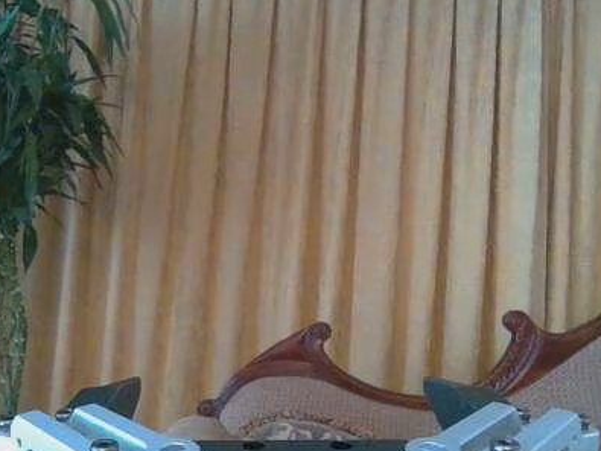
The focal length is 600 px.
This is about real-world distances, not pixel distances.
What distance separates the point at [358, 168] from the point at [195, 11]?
Taking depth into account, the point at [358, 168] and the point at [195, 11] are 92 cm apart.
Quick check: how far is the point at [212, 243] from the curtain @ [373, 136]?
Measured point to point, the point at [212, 243] and the curtain @ [373, 136] are 74 cm apart.
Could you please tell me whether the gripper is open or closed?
It is open.
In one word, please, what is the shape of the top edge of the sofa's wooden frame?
Curved
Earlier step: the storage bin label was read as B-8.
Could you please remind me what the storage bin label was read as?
B-8
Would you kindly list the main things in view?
Curtain, leafy plant, sofa, gripper
